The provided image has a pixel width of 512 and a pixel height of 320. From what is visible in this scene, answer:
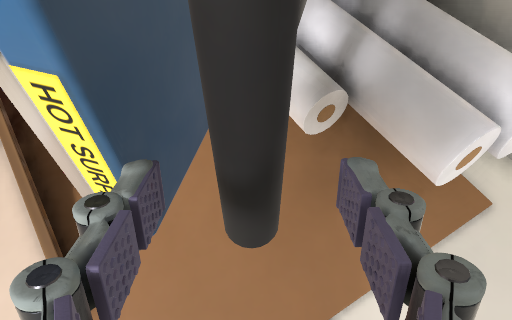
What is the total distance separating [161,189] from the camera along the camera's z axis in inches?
5.86

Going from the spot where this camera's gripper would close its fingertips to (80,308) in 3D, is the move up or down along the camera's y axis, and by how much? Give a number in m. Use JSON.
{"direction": "down", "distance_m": 0.021}

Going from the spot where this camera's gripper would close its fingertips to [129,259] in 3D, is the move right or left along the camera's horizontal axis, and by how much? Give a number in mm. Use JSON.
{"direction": "left", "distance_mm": 37}

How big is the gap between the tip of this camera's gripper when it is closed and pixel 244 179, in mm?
16

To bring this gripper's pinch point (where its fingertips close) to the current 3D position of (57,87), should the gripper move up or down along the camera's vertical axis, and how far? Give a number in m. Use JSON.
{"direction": "up", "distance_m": 0.044}

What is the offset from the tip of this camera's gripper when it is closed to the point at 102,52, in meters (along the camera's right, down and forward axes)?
(-0.062, -0.060, 0.017)

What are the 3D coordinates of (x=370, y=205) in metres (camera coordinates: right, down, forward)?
(0.038, 0.015, 0.124)

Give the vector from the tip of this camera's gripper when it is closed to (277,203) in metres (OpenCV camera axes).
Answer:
(0.013, 0.006, 0.044)

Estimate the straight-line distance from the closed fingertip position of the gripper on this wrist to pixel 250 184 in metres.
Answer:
0.017

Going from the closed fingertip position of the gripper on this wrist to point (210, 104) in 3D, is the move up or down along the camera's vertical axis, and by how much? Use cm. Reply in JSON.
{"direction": "up", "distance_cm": 3.4}

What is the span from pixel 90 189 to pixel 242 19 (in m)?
0.172

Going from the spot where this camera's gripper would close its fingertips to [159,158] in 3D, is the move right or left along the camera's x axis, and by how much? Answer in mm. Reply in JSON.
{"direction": "left", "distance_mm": 59}

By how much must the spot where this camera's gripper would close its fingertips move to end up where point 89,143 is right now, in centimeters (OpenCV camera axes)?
(-7.6, -2.3, 3.5)

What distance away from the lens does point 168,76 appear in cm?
22.0

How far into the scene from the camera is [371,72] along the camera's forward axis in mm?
448

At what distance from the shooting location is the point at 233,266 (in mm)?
466

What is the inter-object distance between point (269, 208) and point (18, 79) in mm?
120

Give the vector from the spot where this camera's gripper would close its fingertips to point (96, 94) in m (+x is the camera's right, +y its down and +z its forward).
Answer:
(-0.066, -0.043, 0.020)

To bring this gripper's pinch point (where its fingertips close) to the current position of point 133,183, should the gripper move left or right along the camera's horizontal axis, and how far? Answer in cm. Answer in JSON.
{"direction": "left", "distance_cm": 4.0}

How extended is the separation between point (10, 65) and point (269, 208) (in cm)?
12.3
